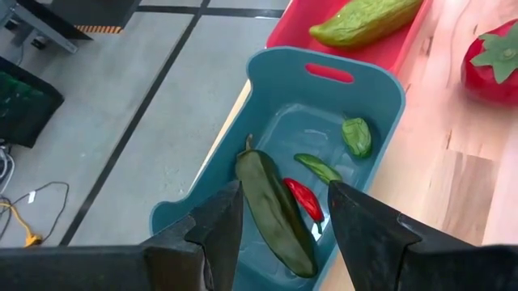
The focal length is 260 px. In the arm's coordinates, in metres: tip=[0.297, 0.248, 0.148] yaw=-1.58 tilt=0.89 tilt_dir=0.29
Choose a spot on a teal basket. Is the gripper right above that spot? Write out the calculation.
Teal basket: at (380, 89)
Spot straight below the gripper: (331, 243)
Error right in the image: about 0.060 m
Error up in the image: about 0.104 m
Image right, in the arm's axes = (cos(yaw), sin(yaw)) = (cos(-1.58), sin(-1.58)) = (-0.009, -1.000)
Image up, in the arm's axes = (-sin(yaw), cos(yaw)) = (1.000, -0.009)
Move = error right * image right + error up * image up = 0.060 * (-0.009, -1.000) + 0.104 * (1.000, -0.009) = (0.103, -0.061) m
Target = tip + move = (0.297, 0.248) + (0.103, -0.061) = (0.400, 0.187) m
Distance to move = sqrt(0.103^2 + (-0.061)^2) = 0.120 m
Lined up (within 0.02 m)? 0.120 >= 0.02, so no
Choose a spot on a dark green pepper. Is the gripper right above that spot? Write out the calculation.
Dark green pepper: at (271, 205)
Spot straight below the gripper: (331, 243)
Error right in the image: about -0.044 m
Error up in the image: about 0.031 m
Image right, in the arm's axes = (cos(yaw), sin(yaw)) = (cos(-1.58), sin(-1.58)) = (-0.009, -1.000)
Image up, in the arm's axes = (-sin(yaw), cos(yaw)) = (1.000, -0.009)
Move = error right * image right + error up * image up = -0.044 * (-0.009, -1.000) + 0.031 * (1.000, -0.009) = (0.031, 0.044) m
Target = tip + move = (0.297, 0.248) + (0.031, 0.044) = (0.328, 0.292) m
Distance to move = sqrt(0.031^2 + 0.044^2) = 0.054 m
Lined up (within 0.02 m)? 0.054 >= 0.02, so no
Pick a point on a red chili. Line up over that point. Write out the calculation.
Red chili: at (305, 198)
Spot straight below the gripper: (331, 243)
Error right in the image: about -0.018 m
Error up in the image: about 0.040 m
Image right, in the arm's axes = (cos(yaw), sin(yaw)) = (cos(-1.58), sin(-1.58)) = (-0.009, -1.000)
Image up, in the arm's axes = (-sin(yaw), cos(yaw)) = (1.000, -0.009)
Move = error right * image right + error up * image up = -0.018 * (-0.009, -1.000) + 0.040 * (1.000, -0.009) = (0.040, 0.018) m
Target = tip + move = (0.297, 0.248) + (0.040, 0.018) = (0.337, 0.266) m
Distance to move = sqrt(0.040^2 + 0.018^2) = 0.044 m
Lined up already (within 0.02 m)? 0.044 >= 0.02, so no
